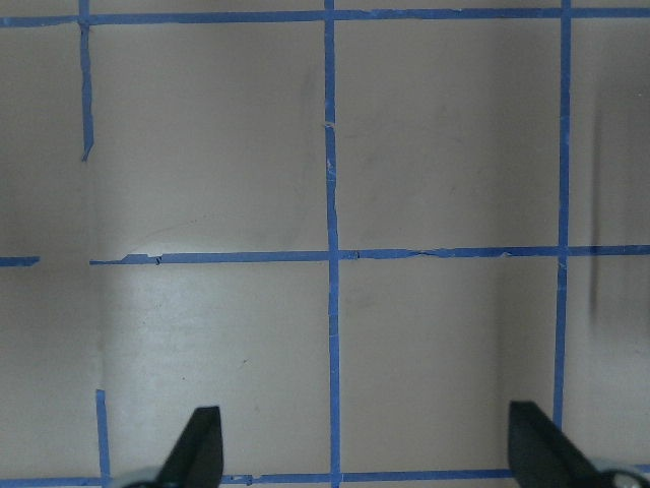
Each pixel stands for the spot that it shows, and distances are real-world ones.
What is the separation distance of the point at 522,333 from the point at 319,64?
1.135ft

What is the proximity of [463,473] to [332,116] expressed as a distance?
0.400 m

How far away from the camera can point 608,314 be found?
1.617ft

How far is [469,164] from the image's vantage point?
1.573 feet

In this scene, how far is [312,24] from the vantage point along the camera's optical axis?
46.7cm

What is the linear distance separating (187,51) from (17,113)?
182 millimetres

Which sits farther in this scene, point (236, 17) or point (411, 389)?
point (411, 389)

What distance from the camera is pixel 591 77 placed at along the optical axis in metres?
0.474

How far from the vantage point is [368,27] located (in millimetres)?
468

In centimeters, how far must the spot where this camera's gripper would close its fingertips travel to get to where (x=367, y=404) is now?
35.7

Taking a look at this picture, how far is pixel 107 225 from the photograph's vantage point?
481 millimetres

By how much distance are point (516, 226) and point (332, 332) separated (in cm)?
21.9

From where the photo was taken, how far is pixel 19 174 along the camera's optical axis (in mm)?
476

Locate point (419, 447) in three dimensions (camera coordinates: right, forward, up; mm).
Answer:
(99, 502, -216)

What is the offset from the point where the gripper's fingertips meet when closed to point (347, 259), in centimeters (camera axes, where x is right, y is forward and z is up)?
(0.9, 32.6, 4.2)

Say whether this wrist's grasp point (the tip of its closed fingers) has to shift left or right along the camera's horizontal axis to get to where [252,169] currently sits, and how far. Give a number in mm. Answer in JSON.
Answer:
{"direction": "left", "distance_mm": 87}

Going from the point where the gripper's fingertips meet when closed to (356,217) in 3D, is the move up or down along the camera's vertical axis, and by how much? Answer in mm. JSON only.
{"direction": "up", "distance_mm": 85}

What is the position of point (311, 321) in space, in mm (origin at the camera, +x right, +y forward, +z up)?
(-17, 491, -81)

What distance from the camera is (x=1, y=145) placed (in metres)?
0.474

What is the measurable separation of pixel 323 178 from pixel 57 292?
298 mm

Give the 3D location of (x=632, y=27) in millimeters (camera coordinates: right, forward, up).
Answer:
(306, 470, 217)

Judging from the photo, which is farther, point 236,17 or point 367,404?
point 367,404

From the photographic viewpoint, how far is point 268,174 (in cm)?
47.8

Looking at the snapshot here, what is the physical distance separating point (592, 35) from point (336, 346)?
1.335 feet
